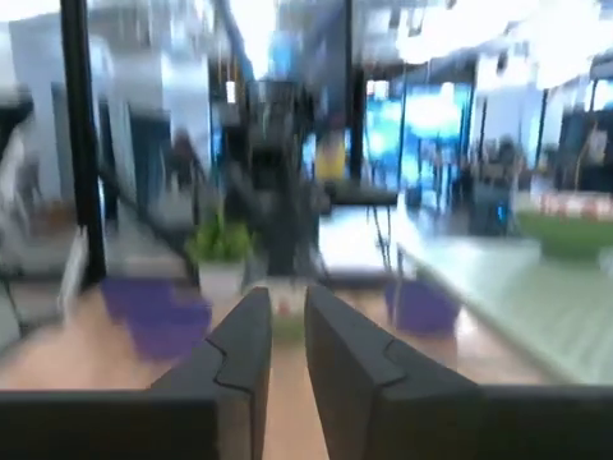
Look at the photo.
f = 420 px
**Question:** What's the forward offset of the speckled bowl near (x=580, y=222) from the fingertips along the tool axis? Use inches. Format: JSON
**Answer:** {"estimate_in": 10.6}

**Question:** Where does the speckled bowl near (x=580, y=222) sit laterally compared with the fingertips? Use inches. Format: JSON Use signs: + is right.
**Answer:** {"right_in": 11.7}

